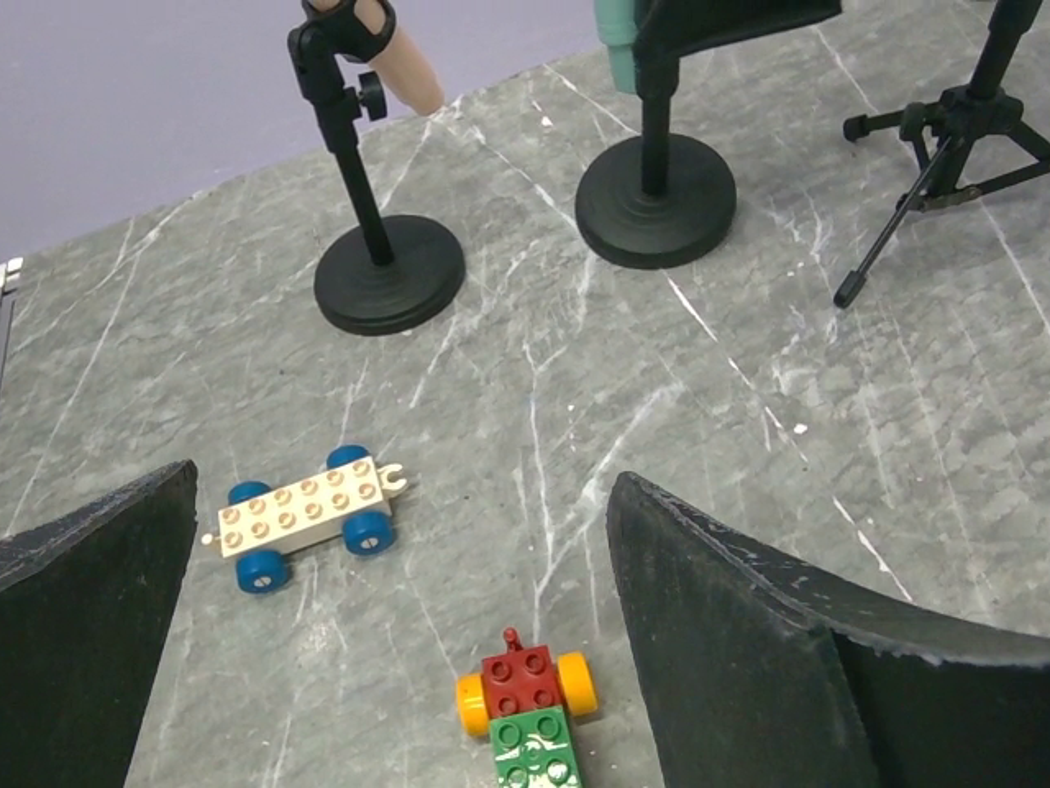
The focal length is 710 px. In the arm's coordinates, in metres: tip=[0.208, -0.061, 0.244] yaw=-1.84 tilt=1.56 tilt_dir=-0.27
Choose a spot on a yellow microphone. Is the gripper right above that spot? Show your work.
Yellow microphone: at (399, 64)
Where the gripper would land: (506, 718)
Error right in the image ≈ -0.035 m
Error up in the image ≈ 0.376 m
Image right, in the arm's axes = (cos(yaw), sin(yaw)) = (cos(-1.84), sin(-1.84)) = (-0.266, -0.964)
Image up, in the arm's axes = (-sin(yaw), cos(yaw)) = (0.964, -0.266)
Move = error right × image right + error up × image up = -0.035 × (-0.266, -0.964) + 0.376 × (0.964, -0.266) = (0.372, -0.066) m
New position = tip + move = (0.208, -0.061) + (0.372, -0.066) = (0.580, -0.127) m
Distance to move = √(0.372² + (-0.066)²) = 0.378 m
Lined up (within 0.02 m)? 0.378 ≥ 0.02, so no
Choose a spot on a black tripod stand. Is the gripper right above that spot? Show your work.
Black tripod stand: at (975, 114)
Where the gripper would land: (506, 718)
Error right in the image ≈ 0.286 m
Error up in the image ≈ 0.291 m
Image right, in the arm's axes = (cos(yaw), sin(yaw)) = (cos(-1.84), sin(-1.84)) = (-0.266, -0.964)
Image up, in the arm's axes = (-sin(yaw), cos(yaw)) = (0.964, -0.266)
Move = error right × image right + error up × image up = 0.286 × (-0.266, -0.964) + 0.291 × (0.964, -0.266) = (0.204, -0.353) m
New position = tip + move = (0.208, -0.061) + (0.204, -0.353) = (0.412, -0.414) m
Distance to move = √(0.204² + (-0.353)²) = 0.408 m
Lined up (within 0.02 m)? 0.408 ≥ 0.02, so no
